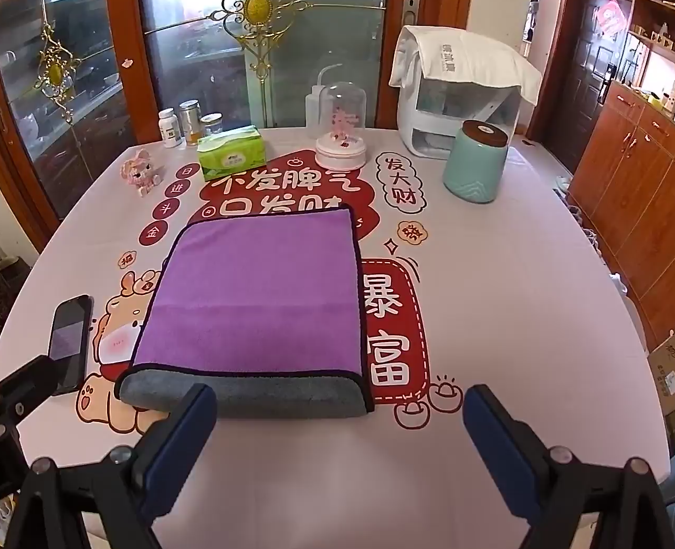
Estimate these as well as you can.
The distance from the camera to the spot at [554, 194] is 632 millimeters.
The spot at [568, 445] has a depth from the camera of 276 millimeters.
Between the spot at [303, 429] and the spot at [181, 319], the more distant from the lens is the spot at [181, 319].
From where the picture was taken, the spot at [543, 155] is about 2505 millimeters away.
